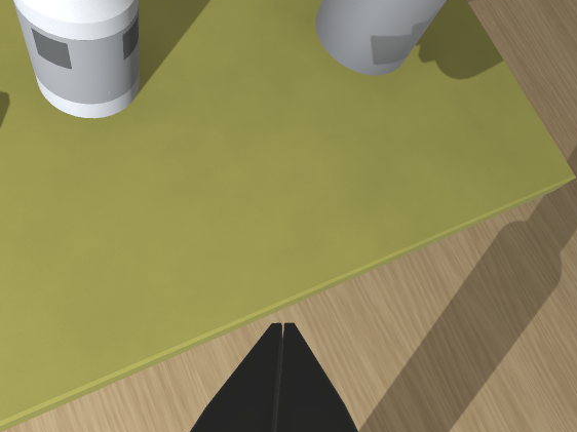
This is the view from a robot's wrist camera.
wrist image vertical delta from the gripper's centerline to the bottle seen at (81,40): Up 0.062 m
distance, fingertips to pixel (277,138): 0.204 m
fingertip-to-pixel (50,101) distance: 0.227 m
L/R of the bottle seen at (81,40) w.r.t. gripper: Left
forward distance from the fingertips along the approach axis to the bottle seen at (81,40): 0.138 m
